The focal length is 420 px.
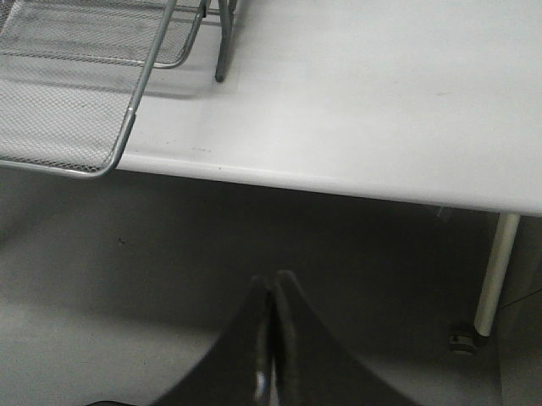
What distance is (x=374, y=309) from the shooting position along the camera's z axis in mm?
1044

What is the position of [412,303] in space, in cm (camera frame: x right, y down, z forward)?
(35.7, 27.4, 104.3)

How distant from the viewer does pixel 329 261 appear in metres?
1.107

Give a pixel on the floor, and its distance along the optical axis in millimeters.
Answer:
[102, 280], 1133 millimeters

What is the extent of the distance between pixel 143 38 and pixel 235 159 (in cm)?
19.8

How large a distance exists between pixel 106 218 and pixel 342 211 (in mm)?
677

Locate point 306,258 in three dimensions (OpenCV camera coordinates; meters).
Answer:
(0.101, 0.175, 1.115)

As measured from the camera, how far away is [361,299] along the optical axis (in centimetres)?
105.7

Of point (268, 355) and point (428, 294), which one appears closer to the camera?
point (268, 355)

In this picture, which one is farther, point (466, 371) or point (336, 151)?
point (466, 371)

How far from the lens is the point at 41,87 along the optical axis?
1.568 ft

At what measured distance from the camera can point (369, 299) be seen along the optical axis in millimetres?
1055

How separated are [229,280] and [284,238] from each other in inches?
7.42

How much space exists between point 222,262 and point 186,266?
3.83 inches

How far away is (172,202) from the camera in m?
1.216

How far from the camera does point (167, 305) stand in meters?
1.090

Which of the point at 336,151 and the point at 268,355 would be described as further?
the point at 336,151

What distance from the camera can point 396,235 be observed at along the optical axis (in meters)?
1.122
